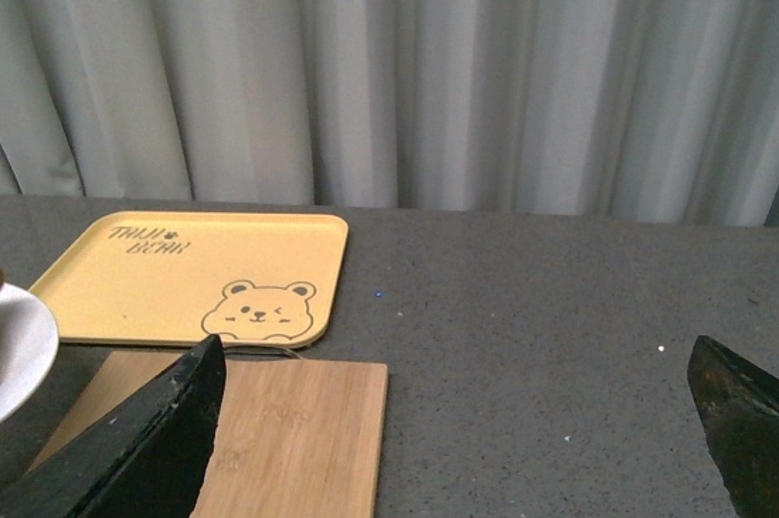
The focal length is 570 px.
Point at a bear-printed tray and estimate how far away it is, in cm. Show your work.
Position in the image: (148, 279)
Endpoints: (41, 276), (336, 281)
Size in the image = √((336 − 41)² + (281 − 276)²) = 295 px
Actual size ≈ 30.5 cm
Depth = focal length × actual size / size in the image = 570 × 30.5 / 295 = 58.9 cm
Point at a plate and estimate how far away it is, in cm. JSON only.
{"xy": [19, 330], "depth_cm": 37.4}
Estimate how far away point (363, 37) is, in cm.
61.9
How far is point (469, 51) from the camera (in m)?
0.625
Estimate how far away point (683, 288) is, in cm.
57.6
